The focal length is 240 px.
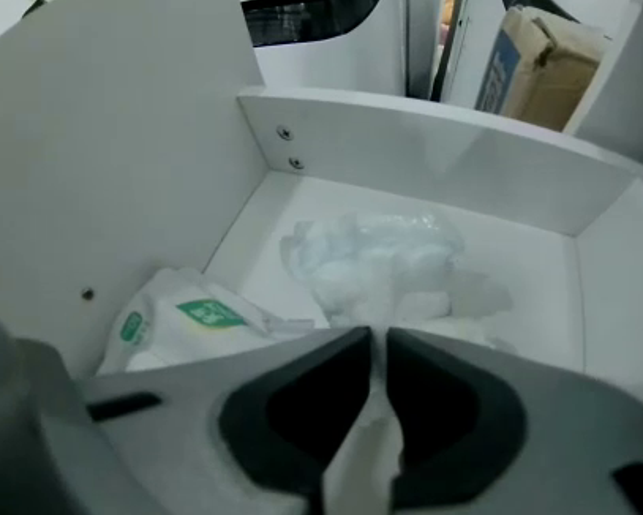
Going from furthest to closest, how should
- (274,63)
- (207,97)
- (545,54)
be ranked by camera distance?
(274,63) → (207,97) → (545,54)

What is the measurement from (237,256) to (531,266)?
0.725 ft

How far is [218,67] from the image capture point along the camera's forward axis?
0.442ft

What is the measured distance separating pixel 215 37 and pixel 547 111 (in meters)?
0.233

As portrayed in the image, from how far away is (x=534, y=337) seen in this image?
11.2cm

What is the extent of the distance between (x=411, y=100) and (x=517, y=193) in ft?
0.292

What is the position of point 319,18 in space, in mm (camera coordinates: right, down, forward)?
(-31, -415, 302)

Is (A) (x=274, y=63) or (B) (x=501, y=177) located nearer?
(B) (x=501, y=177)

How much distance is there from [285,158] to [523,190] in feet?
0.607

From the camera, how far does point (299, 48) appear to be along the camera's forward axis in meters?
0.357

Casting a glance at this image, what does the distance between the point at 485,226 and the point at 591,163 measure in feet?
0.269

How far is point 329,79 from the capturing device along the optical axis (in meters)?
0.407

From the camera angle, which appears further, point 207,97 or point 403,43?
point 403,43

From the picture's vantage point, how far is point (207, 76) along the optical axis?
133 millimetres

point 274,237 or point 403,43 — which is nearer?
point 274,237

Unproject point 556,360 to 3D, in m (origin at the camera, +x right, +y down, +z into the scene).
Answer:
(0.141, 0.075, 0.102)

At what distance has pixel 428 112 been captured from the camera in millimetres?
101

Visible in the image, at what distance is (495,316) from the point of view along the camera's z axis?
125 mm

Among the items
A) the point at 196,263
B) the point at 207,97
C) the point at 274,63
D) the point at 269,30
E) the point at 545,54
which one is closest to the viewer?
the point at 545,54

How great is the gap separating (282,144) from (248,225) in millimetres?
72

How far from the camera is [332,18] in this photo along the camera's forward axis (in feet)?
0.983

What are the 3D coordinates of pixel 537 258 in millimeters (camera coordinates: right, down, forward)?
(147, 7, 122)

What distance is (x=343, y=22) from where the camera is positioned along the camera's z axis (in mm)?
305
